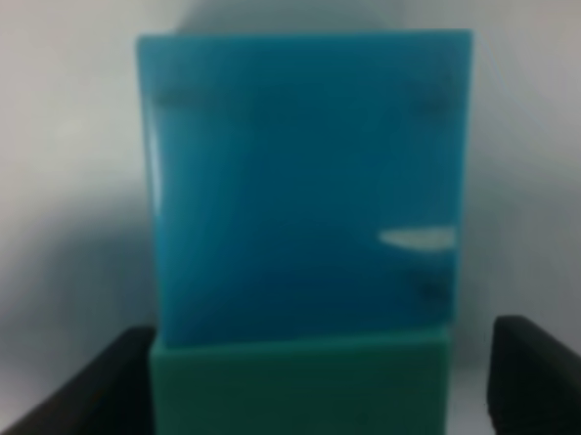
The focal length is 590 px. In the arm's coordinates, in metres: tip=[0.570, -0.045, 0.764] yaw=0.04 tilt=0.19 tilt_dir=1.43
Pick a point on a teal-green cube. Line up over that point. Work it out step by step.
Teal-green cube: at (297, 386)
Where the gripper would land: (311, 349)
Offset right in the picture ~ -0.005 m
Offset up in the picture ~ 0.010 m (measured in the arm's xy plane; from this camera angle, the point appears below the landing spot)
Picture right, in the arm's axes = (cos(yaw), sin(yaw)) = (cos(0.04), sin(0.04)) = (0.999, 0.040)
Picture up, in the arm's axes = (-sin(yaw), cos(yaw)) = (-0.040, 0.999)
Move = offset right * picture right + offset up * picture up = -0.005 * (0.999, 0.040) + 0.010 * (-0.040, 0.999) = (-0.005, 0.010) m
Target = tip + move = (0.570, -0.045) + (-0.005, 0.010) = (0.565, -0.035) m
Distance to move = sqrt((-0.005)**2 + 0.010**2) = 0.011 m
Already lined up (within 0.02 m)? 0.011 < 0.02, so yes
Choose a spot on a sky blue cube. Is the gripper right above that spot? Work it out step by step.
Sky blue cube: at (302, 186)
Where the gripper would land: (311, 349)
Offset right in the picture ~ -0.004 m
Offset up in the picture ~ 0.039 m
Picture right, in the arm's axes = (cos(yaw), sin(yaw)) = (cos(0.04), sin(0.04)) = (0.999, 0.040)
Picture up, in the arm's axes = (-sin(yaw), cos(yaw)) = (-0.040, 0.999)
Move = offset right * picture right + offset up * picture up = -0.004 * (0.999, 0.040) + 0.039 * (-0.040, 0.999) = (-0.006, 0.039) m
Target = tip + move = (0.570, -0.045) + (-0.006, 0.039) = (0.564, -0.006) m
Distance to move = sqrt((-0.006)**2 + 0.039**2) = 0.039 m
Lined up (within 0.02 m)? 0.039 >= 0.02, so no
